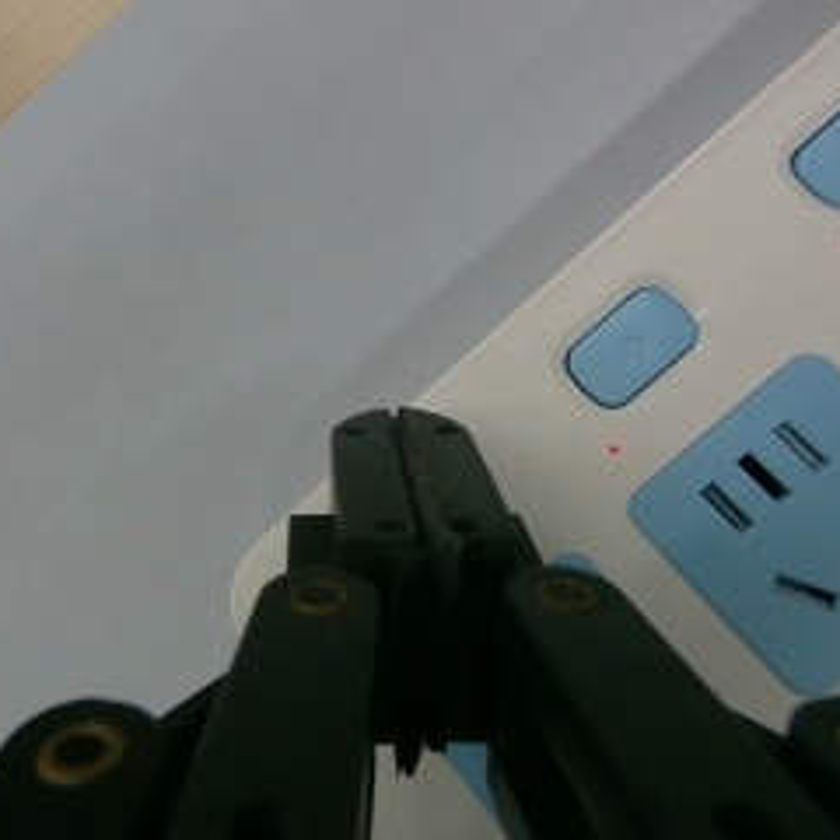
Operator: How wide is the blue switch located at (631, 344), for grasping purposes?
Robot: approx. 0.5 inches
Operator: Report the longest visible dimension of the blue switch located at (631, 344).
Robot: approx. 0.7 inches
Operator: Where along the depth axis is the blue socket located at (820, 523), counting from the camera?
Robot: approx. 4.0 inches
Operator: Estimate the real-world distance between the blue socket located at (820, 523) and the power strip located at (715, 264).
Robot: approx. 1.5 inches
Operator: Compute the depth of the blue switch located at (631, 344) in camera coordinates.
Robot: approx. 4.3 inches
